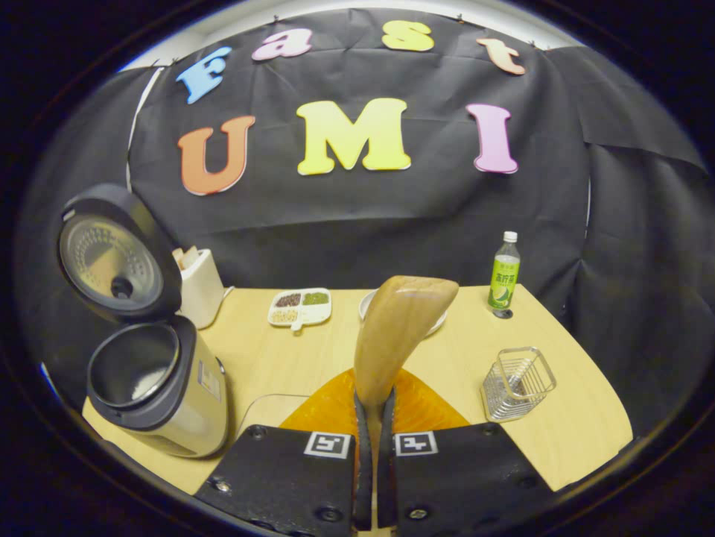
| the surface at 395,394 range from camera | 10.0 centimeters. |
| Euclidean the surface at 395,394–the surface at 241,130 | 86.3 centimeters. |
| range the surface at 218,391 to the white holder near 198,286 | 31.9 centimeters. |
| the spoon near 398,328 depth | 8.7 centimeters. |
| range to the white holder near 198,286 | 47.5 centimeters. |
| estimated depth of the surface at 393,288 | 8.7 centimeters. |
